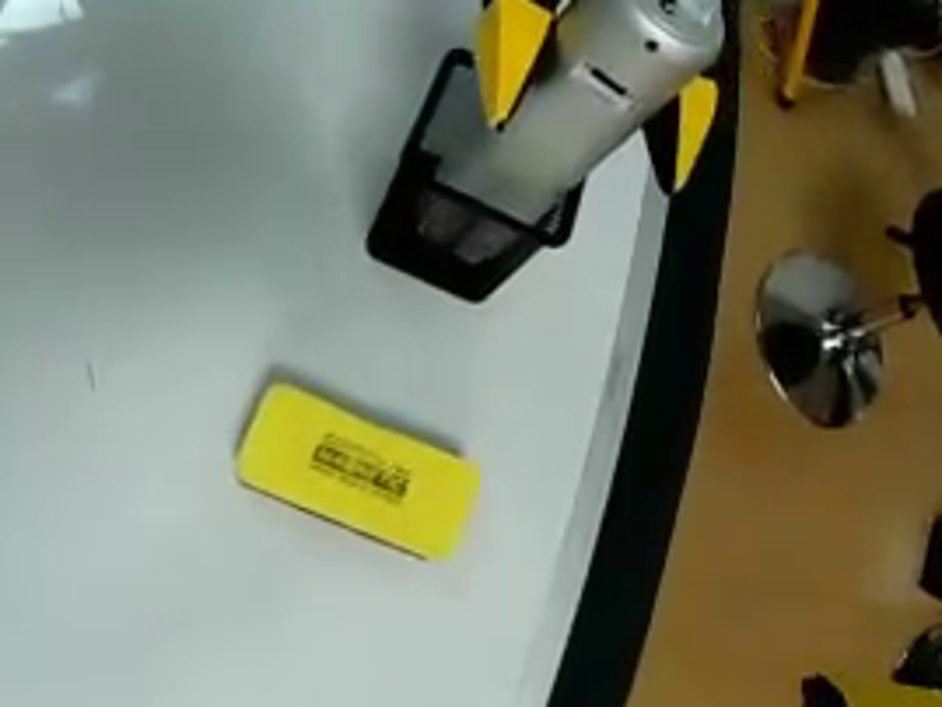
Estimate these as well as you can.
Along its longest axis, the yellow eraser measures 10.8 centimetres.
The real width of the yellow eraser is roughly 4.8 centimetres.
